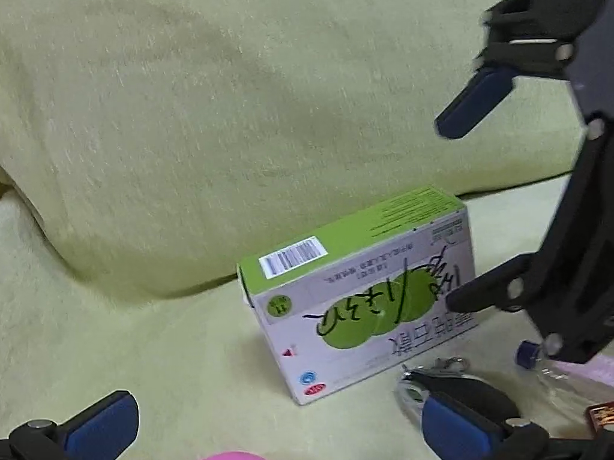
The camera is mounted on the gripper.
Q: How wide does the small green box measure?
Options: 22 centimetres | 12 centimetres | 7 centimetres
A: 12 centimetres
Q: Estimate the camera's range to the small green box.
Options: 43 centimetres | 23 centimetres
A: 23 centimetres
